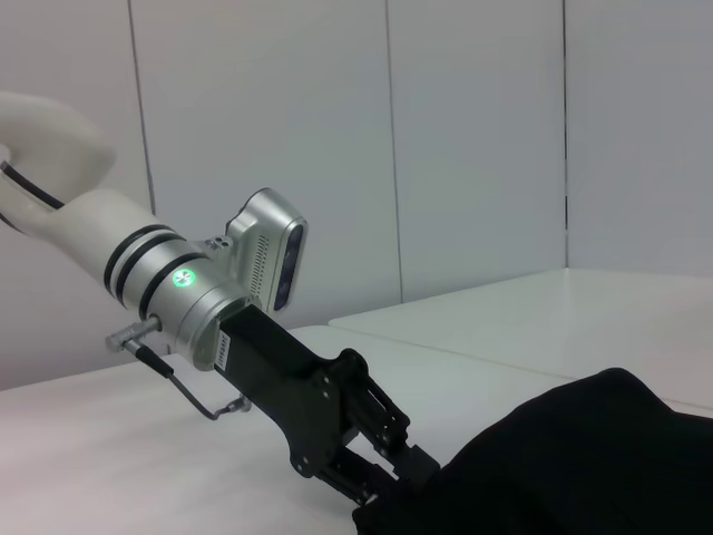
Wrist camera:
Am I right that pixel (x=428, y=231) is closer to the camera than pixel (x=104, y=382), or not? (yes/no)
no
Which lies at a shorter distance from the camera: pixel (x=548, y=260) or pixel (x=655, y=16)?
pixel (x=655, y=16)
does the camera sit more than 2 metres from pixel (x=442, y=106)
(yes/no)
no
From this vantage point, how far off is pixel (x=78, y=501)?
roughly 0.453 metres
Tell me the distance from the camera to pixel (x=20, y=389).
roughly 0.735 metres
Checking: how far is pixel (x=20, y=389) from pixel (x=548, y=260)?
roughly 0.929 metres
So how far is pixel (x=442, y=106) from pixel (x=428, y=231)?
roughly 0.208 metres
